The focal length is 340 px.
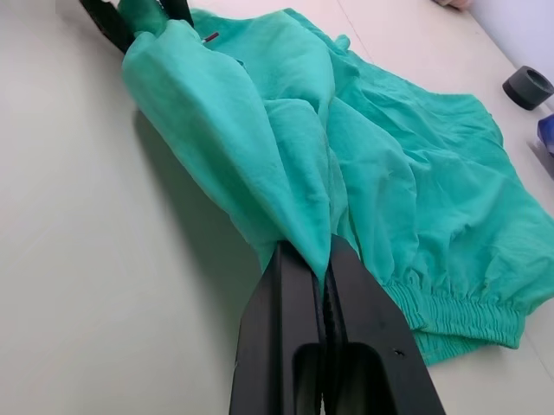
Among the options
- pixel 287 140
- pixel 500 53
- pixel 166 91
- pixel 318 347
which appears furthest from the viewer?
pixel 500 53

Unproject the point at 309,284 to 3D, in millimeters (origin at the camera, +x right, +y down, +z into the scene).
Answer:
(7, 16, 70)

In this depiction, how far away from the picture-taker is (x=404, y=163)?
225 mm

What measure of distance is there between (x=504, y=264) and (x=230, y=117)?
21.9cm

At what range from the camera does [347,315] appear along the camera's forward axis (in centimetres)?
6.3

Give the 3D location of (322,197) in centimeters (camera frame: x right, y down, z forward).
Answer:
(1.2, -0.3, 8.6)

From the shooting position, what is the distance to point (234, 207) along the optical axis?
4.17 inches

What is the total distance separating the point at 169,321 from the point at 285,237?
0.313 feet

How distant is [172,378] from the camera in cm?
14.2

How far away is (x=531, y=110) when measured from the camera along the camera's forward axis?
52.7 cm

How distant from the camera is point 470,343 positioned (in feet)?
0.68

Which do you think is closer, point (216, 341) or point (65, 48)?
point (216, 341)

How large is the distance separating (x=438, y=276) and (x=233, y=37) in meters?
0.21

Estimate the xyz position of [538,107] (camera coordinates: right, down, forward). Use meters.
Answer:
(0.429, -0.163, 0.549)

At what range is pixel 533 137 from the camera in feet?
1.56

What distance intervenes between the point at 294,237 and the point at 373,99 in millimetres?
276

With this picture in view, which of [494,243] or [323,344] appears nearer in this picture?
[323,344]

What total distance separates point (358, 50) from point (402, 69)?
0.06 m

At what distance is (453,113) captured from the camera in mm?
376

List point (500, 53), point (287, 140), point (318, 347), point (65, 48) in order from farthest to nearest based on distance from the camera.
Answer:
point (500, 53) → point (65, 48) → point (287, 140) → point (318, 347)

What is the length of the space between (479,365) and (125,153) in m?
0.25

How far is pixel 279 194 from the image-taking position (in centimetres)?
8.7

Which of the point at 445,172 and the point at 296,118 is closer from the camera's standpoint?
the point at 296,118
